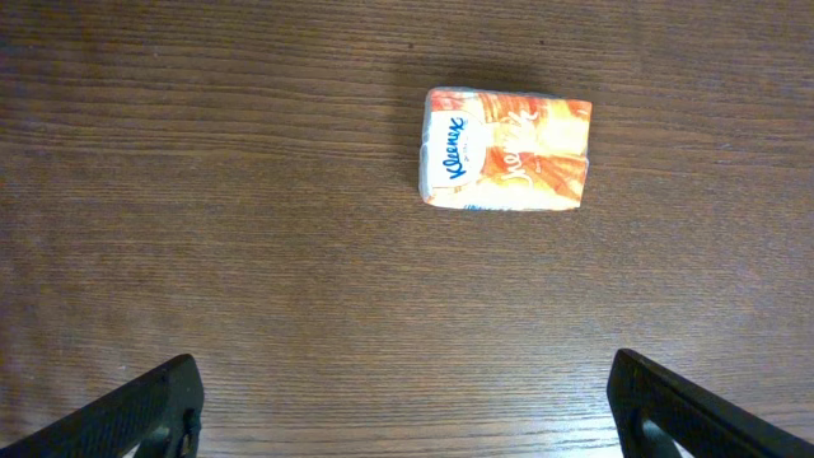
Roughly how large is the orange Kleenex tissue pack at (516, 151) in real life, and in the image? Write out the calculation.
True size ≈ 7.6 cm
Endpoints: (422, 145), (585, 157)
Apparent size = √((585 − 422)² + (157 − 145)²) = 163 px
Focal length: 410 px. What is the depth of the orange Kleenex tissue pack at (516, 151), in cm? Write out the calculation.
Depth = focal length × true size ÷ apparent size = 410 × 7.6 ÷ 163 = 19.1 cm
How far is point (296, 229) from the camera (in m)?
0.211
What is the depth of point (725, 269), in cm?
22.6
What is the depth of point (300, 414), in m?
0.220
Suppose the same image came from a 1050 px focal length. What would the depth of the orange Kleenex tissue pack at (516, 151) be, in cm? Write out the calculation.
Depth = focal length × true size ÷ apparent size = 1050 × 7.6 ÷ 163 = 49.0 cm
